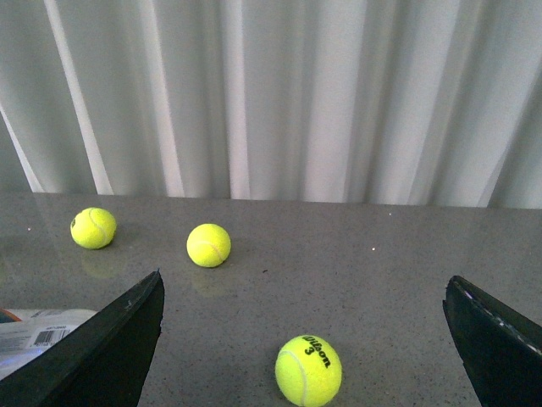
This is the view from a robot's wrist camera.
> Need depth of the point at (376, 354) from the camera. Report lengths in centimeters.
around 40.2 cm
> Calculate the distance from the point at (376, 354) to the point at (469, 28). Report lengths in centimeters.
around 55.7 cm
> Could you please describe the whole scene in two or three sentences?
Three yellow-green tennis balls sit on a dark grey speckled surface, with a pale, pleated curtain behind it. Two dark gripper fingers reach in from the lower left and lower right. At the left edge, part of a whitish item with a barcode is visible.
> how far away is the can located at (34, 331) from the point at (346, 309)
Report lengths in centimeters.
around 36.1 cm
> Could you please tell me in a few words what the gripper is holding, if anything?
Nothing; it's empty.
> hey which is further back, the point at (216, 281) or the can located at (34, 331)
the point at (216, 281)
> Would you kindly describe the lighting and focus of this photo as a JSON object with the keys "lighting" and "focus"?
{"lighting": "bright and fairly even", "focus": "mostly sharp"}
